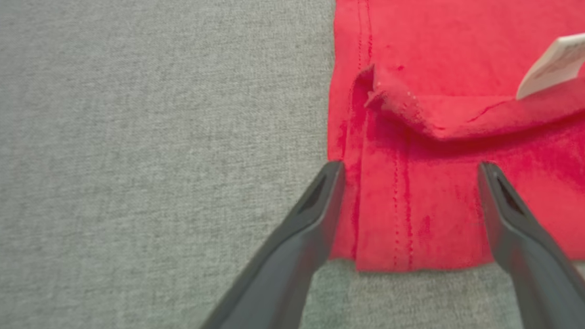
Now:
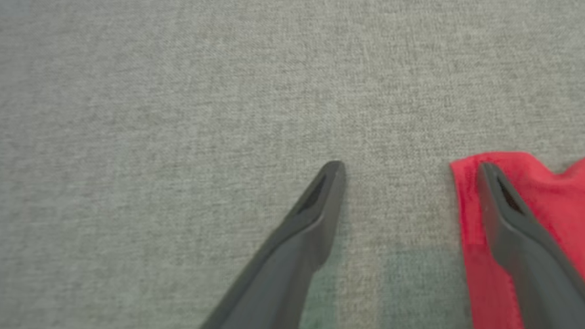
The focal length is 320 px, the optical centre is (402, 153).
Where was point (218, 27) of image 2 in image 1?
out of view
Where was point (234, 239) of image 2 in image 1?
[164, 29]
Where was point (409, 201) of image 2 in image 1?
[273, 8]
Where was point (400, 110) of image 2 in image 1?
out of view
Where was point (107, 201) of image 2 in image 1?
[89, 22]
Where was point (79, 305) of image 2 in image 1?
[61, 65]
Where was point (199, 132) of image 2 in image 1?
out of view
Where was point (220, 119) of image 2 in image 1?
out of view
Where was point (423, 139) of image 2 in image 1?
out of view
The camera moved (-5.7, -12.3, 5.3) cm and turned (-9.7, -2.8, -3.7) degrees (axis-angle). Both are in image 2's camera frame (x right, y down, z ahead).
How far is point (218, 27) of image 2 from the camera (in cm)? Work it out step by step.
Same point in image 1: out of view, so can't triangulate
Estimated depth ≈ 12.9 cm
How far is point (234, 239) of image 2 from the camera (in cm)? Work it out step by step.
Same point in image 1: (164, 29)
Lens distortion: too large to triangulate
Estimated depth ≈ 9.7 cm
